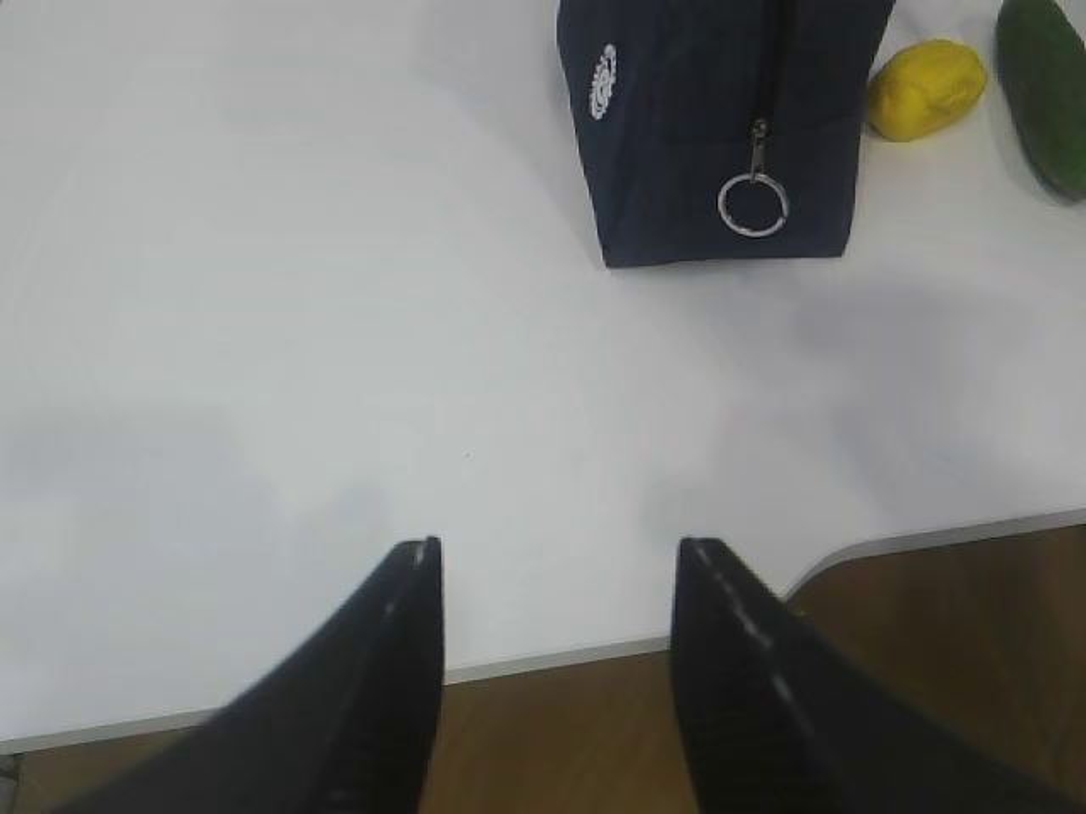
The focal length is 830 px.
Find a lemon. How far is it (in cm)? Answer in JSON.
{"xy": [934, 83], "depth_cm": 38.6}
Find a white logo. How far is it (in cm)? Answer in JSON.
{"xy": [604, 77], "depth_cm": 35.5}
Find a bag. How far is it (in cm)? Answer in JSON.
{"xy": [718, 109], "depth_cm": 30.9}
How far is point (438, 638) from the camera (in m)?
0.113
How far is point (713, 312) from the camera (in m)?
0.392
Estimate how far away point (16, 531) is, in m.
0.328
